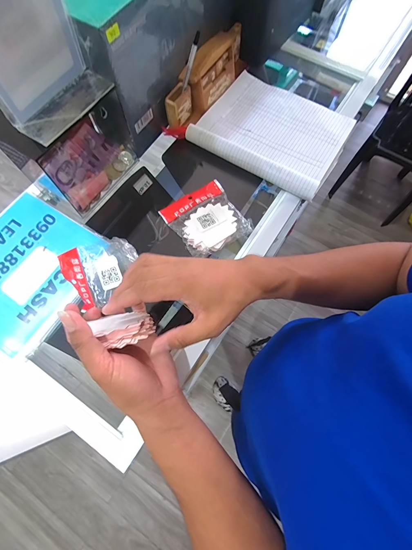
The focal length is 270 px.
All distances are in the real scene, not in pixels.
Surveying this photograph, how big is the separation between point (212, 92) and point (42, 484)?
161.1 centimetres

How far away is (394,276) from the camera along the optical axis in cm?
34.1

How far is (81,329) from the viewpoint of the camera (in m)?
0.250

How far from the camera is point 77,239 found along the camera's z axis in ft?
1.400

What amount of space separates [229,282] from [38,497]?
1.494m

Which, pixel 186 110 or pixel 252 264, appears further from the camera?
pixel 186 110

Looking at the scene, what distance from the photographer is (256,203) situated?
2.254 ft

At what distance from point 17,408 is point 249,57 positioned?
4.091 ft

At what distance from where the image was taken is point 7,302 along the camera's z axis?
393 mm

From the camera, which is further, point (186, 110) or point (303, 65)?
point (303, 65)

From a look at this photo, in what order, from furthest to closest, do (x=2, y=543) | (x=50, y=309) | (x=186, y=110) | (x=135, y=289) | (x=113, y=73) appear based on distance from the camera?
1. (x=2, y=543)
2. (x=186, y=110)
3. (x=50, y=309)
4. (x=113, y=73)
5. (x=135, y=289)

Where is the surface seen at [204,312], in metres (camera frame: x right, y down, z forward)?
(-0.002, 0.038, 0.276)

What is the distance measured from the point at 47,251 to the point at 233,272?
1.012ft

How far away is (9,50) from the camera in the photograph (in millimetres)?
273

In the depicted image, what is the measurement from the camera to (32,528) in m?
1.114

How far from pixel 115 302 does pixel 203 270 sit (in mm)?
99

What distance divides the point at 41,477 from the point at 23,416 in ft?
1.564

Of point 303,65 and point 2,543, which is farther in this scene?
point 2,543

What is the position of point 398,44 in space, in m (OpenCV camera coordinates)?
(0.922, -1.100, 1.270)

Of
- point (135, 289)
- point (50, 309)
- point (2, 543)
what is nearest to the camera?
point (135, 289)

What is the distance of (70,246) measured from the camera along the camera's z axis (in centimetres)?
42.3

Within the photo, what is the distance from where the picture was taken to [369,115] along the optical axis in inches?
69.13

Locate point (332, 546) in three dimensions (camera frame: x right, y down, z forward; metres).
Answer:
(0.079, 0.168, 0.165)
